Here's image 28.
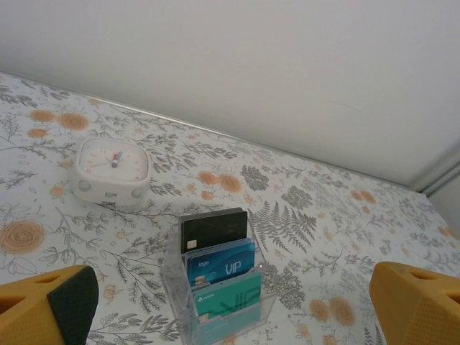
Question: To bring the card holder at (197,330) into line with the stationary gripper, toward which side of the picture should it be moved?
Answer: right

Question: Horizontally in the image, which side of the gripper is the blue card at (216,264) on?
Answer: left

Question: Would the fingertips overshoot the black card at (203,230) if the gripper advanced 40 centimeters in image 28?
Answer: yes

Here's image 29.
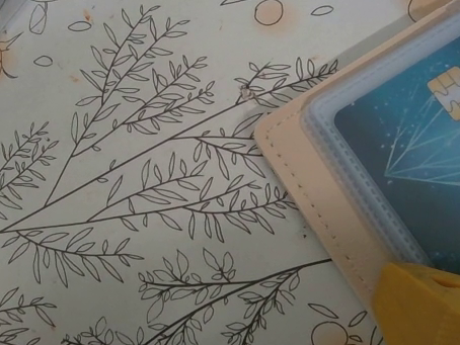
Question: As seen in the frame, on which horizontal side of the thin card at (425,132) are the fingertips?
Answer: left

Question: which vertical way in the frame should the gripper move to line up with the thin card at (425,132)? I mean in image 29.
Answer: up

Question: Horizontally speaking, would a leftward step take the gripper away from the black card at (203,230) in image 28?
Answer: no

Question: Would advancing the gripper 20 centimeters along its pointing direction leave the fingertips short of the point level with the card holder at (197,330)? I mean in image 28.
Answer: no

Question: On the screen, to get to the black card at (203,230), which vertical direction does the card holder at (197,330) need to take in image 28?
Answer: up

